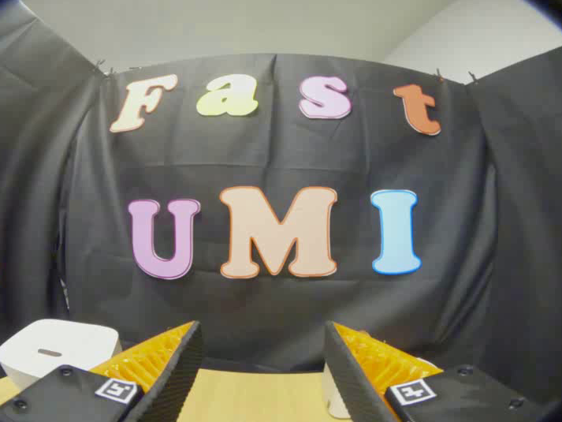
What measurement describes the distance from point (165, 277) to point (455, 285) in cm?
97.8

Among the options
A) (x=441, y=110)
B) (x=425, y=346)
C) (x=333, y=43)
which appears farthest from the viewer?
(x=333, y=43)

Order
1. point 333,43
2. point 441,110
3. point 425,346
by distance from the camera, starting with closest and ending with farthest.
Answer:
point 425,346, point 441,110, point 333,43

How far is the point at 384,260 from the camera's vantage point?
0.71 meters

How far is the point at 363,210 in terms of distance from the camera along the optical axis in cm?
74.0

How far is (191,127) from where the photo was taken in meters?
0.80

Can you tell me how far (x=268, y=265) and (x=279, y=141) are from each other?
434 mm

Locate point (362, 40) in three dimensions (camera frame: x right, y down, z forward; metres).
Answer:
(0.719, -1.696, 1.634)

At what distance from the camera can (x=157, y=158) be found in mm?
792

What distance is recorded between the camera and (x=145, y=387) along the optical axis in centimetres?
5.9

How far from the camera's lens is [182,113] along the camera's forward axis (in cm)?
81.3

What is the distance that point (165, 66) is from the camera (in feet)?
2.84

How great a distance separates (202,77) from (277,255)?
0.82m

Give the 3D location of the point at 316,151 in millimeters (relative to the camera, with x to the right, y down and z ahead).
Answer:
(111, -213, 767)

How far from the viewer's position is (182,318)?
716mm

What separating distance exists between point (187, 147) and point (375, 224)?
666 millimetres

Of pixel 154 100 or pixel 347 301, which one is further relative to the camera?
pixel 154 100

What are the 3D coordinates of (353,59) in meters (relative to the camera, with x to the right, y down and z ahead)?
(0.303, -0.711, 0.835)

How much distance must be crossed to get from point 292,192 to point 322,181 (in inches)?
3.98

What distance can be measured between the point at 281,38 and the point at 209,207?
1773 millimetres

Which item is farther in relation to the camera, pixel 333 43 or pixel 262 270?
pixel 333 43

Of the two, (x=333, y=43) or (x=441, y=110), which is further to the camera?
(x=333, y=43)

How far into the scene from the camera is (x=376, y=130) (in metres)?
0.77
